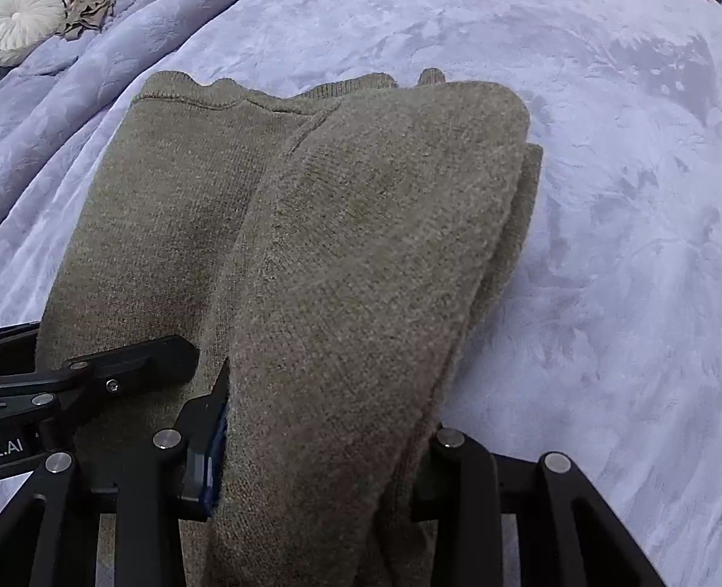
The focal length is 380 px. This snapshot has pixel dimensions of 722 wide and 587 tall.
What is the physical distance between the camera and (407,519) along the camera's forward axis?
7.2 centimetres

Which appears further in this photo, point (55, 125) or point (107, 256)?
point (55, 125)

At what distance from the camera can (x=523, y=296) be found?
0.189m

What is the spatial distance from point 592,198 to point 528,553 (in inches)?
8.05

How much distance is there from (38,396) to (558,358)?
21.8cm

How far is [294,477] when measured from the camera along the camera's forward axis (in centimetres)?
7.4

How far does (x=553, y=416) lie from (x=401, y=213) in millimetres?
137

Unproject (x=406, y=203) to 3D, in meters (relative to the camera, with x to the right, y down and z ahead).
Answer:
(0.012, -0.023, 0.095)

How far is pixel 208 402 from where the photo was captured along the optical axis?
8.9cm

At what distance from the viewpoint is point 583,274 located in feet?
0.603

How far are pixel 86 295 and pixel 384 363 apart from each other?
0.372ft

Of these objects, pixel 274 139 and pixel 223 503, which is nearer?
pixel 223 503

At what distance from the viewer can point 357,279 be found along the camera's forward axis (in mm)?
93

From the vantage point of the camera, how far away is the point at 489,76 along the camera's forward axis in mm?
237

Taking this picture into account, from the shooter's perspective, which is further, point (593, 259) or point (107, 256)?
point (593, 259)

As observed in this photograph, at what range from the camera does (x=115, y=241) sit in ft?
0.406

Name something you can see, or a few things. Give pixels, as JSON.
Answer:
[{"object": "round white pleated cushion", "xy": [14, 23]}]

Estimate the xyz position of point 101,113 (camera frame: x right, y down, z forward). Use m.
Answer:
(-0.362, -0.258, 0.394)
